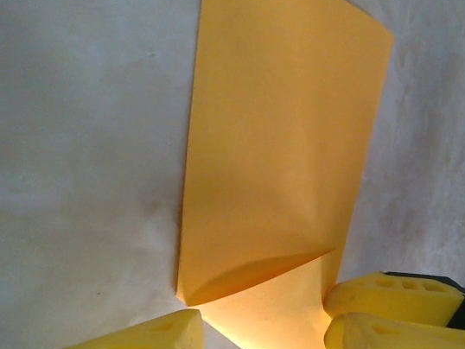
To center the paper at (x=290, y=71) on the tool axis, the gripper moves 6 mm to the right and 62 mm up.
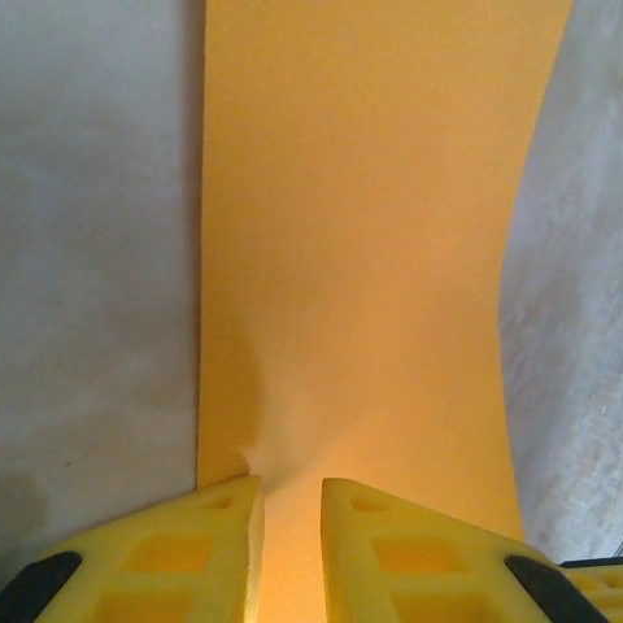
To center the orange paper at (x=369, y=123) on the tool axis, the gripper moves 13 mm to the right and 63 mm up.
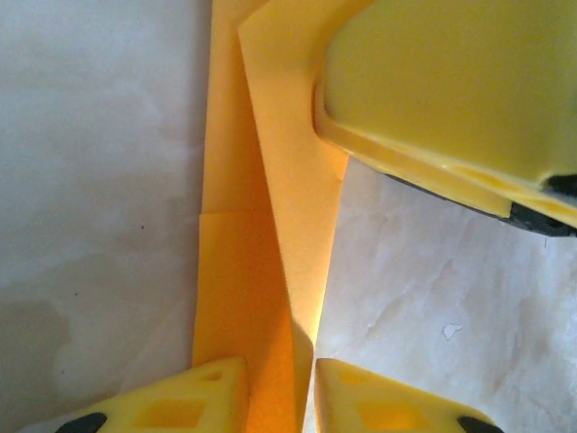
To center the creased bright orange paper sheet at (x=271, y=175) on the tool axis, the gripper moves 2 mm to the left and 44 mm up.
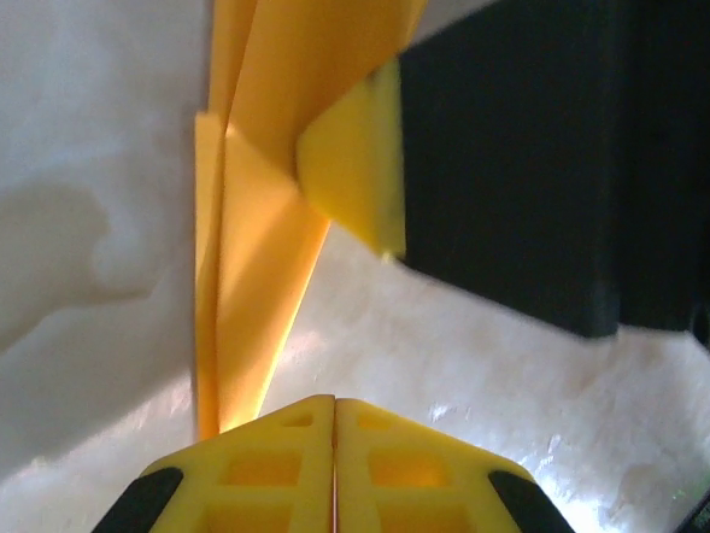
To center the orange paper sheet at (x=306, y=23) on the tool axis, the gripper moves 7 mm to the left and 71 mm up.
